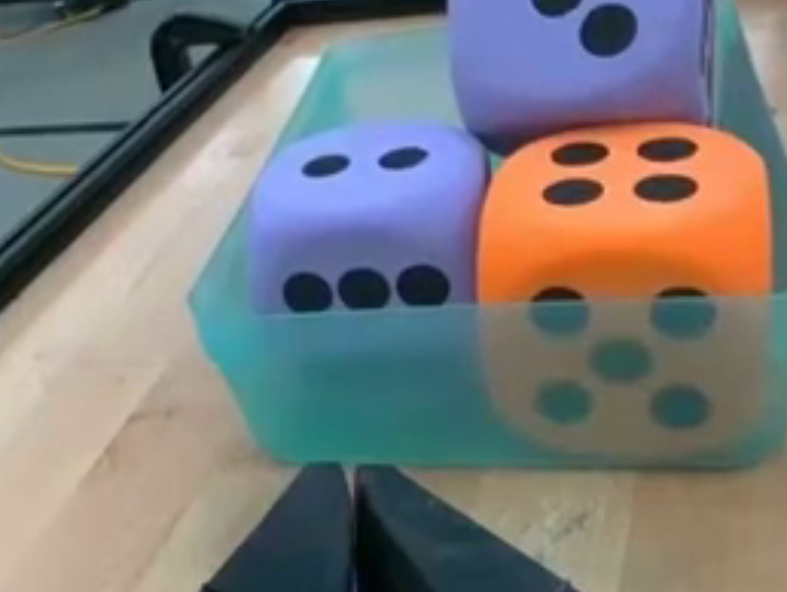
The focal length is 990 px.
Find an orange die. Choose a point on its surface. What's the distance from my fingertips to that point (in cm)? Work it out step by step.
Where the fingertips would meet: pixel (346, 498), depth ≈ 11.0 cm
Orange die: pixel (629, 224), depth ≈ 26.9 cm
Ahead = object depth - fingertip depth = 26.9 - 11.0 = 15.9 cm
Right of the fingertips ≈ 9.2 cm
Down from the fingertips ≈ -4.7 cm
Total distance = √(ahead² + right² + down²) = √(15.9² + 9.2² + (-4.7)²) = 19.0 cm
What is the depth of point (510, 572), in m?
0.078
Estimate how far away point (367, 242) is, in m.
0.313
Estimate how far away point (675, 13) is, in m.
0.302
